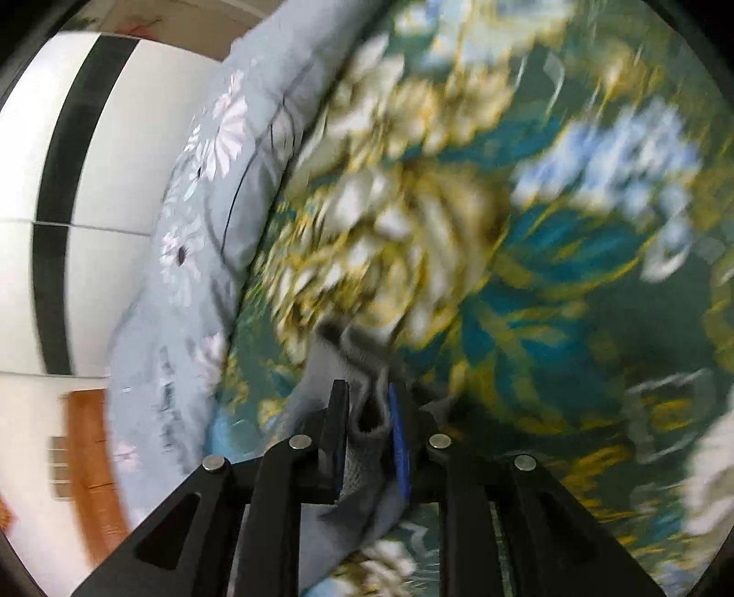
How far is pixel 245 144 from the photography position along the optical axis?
26.3cm

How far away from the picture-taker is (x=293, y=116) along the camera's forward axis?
247mm

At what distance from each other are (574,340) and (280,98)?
0.34 metres

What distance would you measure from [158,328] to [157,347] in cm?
8.0

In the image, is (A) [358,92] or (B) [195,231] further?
(B) [195,231]

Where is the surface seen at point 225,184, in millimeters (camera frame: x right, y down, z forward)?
(-169, -156, 285)

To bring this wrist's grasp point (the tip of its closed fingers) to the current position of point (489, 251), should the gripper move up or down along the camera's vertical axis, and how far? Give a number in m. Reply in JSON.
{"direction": "up", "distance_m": 0.072}

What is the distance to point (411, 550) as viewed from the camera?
16.8 cm

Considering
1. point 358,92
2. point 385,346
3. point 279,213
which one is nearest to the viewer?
point 385,346

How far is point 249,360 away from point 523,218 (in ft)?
1.07

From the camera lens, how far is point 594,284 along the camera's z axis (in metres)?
0.11

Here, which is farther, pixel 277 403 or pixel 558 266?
pixel 277 403

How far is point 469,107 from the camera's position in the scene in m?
0.15

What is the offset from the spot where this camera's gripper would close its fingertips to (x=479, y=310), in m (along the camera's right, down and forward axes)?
(0.063, -0.039, 0.024)

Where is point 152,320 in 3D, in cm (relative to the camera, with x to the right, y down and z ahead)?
(-79.4, 2.4, 83.2)

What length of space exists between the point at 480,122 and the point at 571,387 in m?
0.17

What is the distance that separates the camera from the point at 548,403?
0.401 ft

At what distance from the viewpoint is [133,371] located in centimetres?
97.7

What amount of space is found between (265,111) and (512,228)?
28.3 centimetres

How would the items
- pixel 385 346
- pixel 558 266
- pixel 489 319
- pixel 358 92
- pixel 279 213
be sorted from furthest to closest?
pixel 279 213 → pixel 358 92 → pixel 385 346 → pixel 489 319 → pixel 558 266

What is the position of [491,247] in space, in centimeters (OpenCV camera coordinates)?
(7.2, -3.8, 14.9)

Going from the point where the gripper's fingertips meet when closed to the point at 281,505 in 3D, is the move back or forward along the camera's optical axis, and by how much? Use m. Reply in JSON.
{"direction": "back", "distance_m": 0.077}

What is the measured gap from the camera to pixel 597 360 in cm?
10.7

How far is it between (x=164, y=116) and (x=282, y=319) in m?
1.57

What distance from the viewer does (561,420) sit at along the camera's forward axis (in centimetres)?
11.6

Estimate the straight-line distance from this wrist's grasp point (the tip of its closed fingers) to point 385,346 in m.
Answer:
0.06

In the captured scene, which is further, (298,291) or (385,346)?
(298,291)
